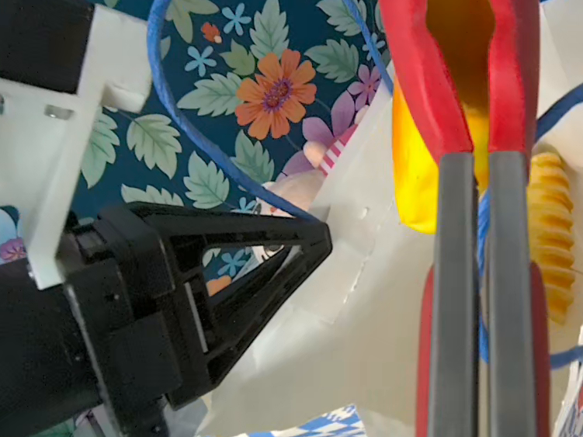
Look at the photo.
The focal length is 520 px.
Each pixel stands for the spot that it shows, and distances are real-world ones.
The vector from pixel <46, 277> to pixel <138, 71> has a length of 7 cm.
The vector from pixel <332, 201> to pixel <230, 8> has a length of 36 cm.
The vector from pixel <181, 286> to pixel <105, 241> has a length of 3 cm.
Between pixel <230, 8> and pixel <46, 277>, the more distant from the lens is pixel <230, 8>.
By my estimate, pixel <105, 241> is 21 cm from the camera.
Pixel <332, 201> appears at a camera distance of 27 cm.
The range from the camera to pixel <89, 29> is 21 cm.
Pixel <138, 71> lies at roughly 21 cm from the camera.
